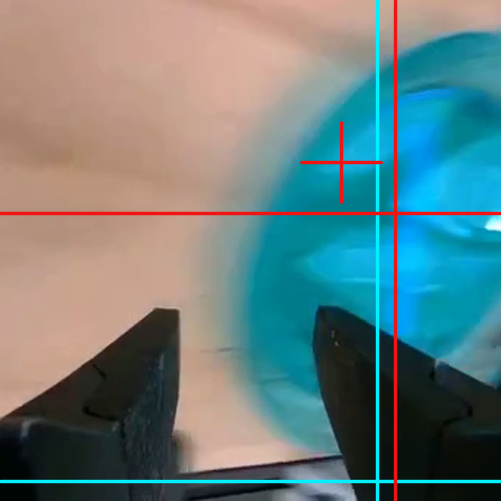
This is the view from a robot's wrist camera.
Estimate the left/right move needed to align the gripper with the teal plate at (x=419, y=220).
66 mm right

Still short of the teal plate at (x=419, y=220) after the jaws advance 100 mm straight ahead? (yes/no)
No

